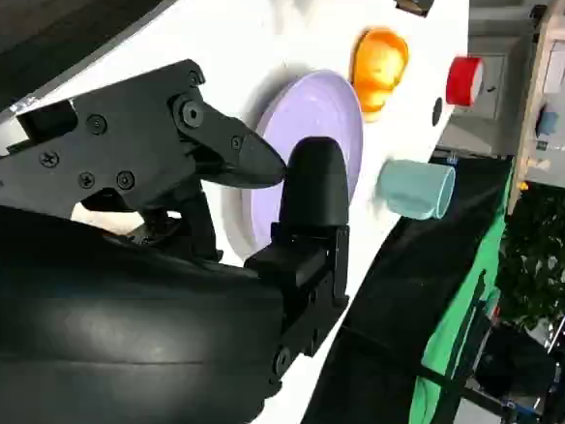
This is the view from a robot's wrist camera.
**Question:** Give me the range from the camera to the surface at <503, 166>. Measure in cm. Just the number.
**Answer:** 112.5

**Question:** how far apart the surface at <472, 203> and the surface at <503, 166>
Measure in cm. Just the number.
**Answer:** 18.4

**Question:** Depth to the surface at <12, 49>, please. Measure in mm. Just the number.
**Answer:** 787

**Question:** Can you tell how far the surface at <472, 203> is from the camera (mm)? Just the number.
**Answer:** 1062

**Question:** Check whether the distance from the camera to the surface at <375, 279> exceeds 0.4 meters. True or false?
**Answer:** true

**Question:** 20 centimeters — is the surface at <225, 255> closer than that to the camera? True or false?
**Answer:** false

